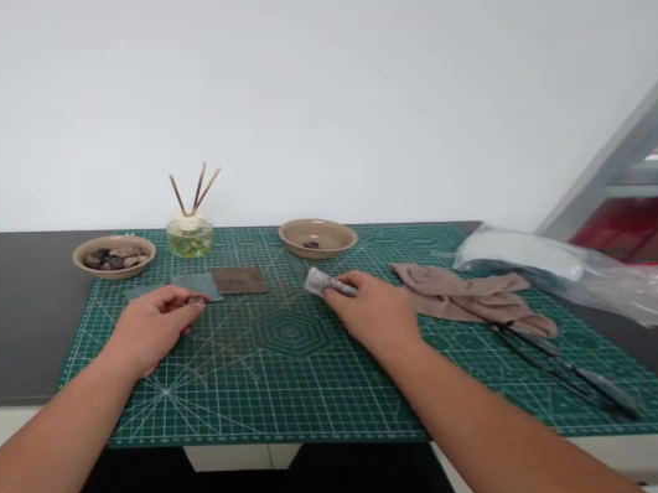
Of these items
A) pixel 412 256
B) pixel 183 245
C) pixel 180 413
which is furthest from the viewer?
pixel 412 256

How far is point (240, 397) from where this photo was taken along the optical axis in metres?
0.36

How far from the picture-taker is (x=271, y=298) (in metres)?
0.50

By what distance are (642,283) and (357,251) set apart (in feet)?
1.12

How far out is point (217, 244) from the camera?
604mm

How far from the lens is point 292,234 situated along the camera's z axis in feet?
2.07

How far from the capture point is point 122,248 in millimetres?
491

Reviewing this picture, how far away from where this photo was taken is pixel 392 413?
388 mm

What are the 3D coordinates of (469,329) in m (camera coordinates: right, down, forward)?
(0.150, 0.128, 0.518)

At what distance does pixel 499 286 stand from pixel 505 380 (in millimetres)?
172

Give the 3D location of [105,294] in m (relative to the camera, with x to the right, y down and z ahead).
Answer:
(-0.283, 0.083, 0.441)

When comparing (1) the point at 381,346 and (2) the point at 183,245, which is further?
(2) the point at 183,245

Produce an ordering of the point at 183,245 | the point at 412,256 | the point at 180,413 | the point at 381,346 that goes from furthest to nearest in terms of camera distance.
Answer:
the point at 412,256 > the point at 183,245 > the point at 381,346 > the point at 180,413

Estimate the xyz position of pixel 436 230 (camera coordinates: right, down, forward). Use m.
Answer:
(0.166, -0.035, 0.755)

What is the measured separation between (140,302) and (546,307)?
501 millimetres

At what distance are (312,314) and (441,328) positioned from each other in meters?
0.14

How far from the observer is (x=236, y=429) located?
328 mm

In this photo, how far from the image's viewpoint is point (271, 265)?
1.890 ft

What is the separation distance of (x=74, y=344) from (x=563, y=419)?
1.574 feet

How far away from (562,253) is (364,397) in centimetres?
41.0

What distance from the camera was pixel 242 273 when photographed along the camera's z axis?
1.762 ft

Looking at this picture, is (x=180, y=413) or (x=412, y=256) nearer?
(x=180, y=413)
